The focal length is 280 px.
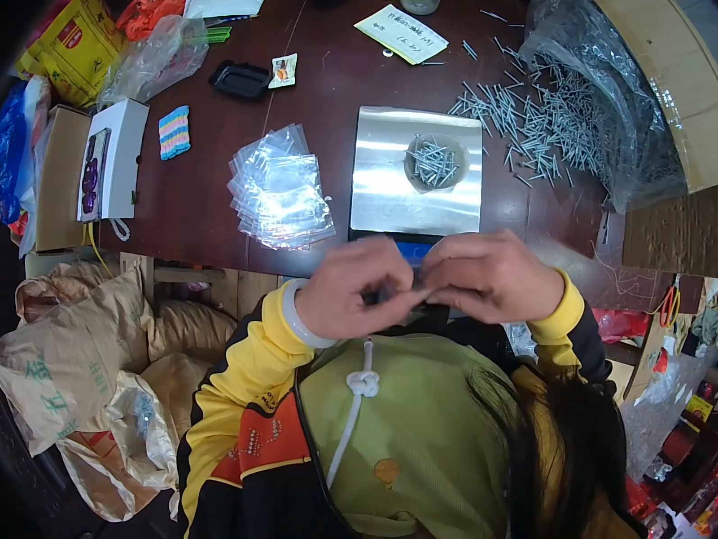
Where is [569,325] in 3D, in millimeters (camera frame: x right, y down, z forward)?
(188, 52, 192)

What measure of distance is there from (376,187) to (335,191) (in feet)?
1.37

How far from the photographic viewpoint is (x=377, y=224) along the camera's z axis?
0.32 m

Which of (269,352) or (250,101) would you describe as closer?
(269,352)

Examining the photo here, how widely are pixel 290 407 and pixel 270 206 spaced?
264mm

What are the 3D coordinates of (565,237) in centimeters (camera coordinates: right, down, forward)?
(32.9, -5.2, 34.9)

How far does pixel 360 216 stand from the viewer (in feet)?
1.07

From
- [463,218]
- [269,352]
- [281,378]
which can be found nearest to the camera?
[269,352]

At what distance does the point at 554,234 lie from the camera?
0.35m

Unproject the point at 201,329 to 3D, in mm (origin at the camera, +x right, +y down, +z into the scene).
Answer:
(-452, 170, 681)

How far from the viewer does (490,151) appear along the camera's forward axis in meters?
0.34

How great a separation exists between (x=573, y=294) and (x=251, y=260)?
398mm

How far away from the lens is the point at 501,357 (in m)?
0.43

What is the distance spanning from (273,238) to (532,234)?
0.38 meters

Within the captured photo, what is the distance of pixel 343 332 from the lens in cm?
21.3

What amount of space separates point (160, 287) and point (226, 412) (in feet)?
2.36

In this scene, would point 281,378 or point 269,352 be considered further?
point 281,378

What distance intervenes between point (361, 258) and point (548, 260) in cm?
33.6

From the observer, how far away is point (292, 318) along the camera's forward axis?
229 mm

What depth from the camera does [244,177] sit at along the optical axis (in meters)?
0.36

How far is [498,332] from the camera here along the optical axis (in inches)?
17.27

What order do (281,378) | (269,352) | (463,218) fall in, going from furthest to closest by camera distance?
(463,218)
(281,378)
(269,352)
